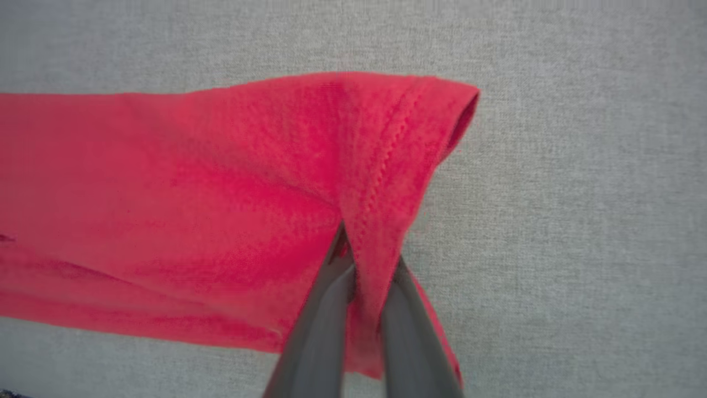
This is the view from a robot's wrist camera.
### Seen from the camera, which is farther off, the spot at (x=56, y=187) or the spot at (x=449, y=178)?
spot at (x=56, y=187)

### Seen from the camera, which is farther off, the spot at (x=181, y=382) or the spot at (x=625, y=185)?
spot at (x=181, y=382)

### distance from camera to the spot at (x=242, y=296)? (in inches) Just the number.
5.3

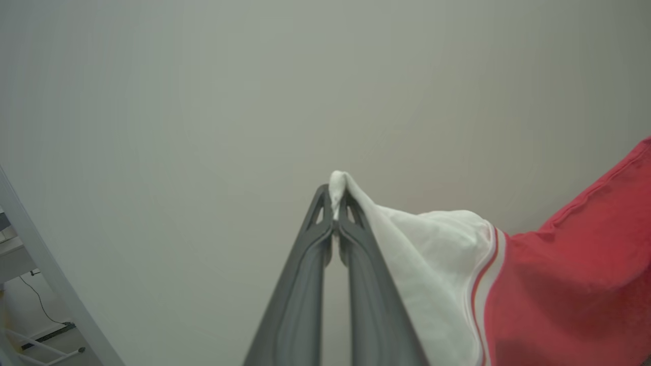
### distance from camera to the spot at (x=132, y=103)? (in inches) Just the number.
12.8

